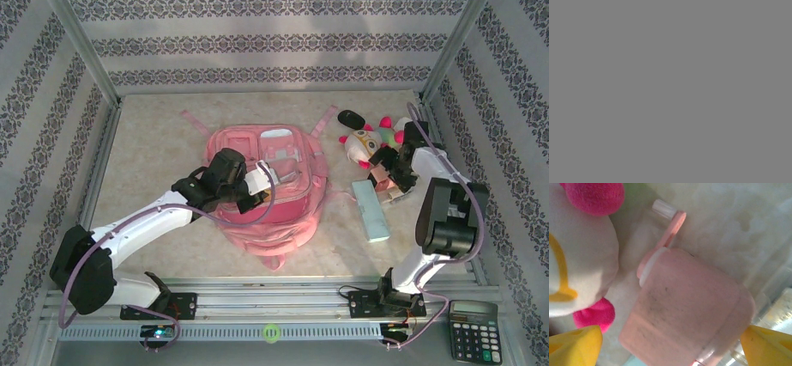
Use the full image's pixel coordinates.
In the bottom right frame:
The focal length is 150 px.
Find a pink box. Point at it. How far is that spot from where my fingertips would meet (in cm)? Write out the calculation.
Where the fingertips would meet: at (671, 332), depth ≈ 9.3 cm
Pink box: at (689, 305), depth ≈ 8.0 cm
Ahead = object depth - fingertip depth = 8.0 - 9.3 = -1.3 cm
Right of the fingertips ≈ 1.0 cm
Down from the fingertips ≈ -2.0 cm
Distance = sqrt(ahead^2 + right^2 + down^2) = sqrt((-1.3)^2 + 1.0^2 + (-2.0)^2) = 2.6 cm
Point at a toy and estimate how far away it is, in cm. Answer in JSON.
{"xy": [579, 259], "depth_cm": 9.4}
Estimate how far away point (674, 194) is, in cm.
12.4
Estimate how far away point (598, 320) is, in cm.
11.8
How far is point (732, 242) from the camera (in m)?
0.12
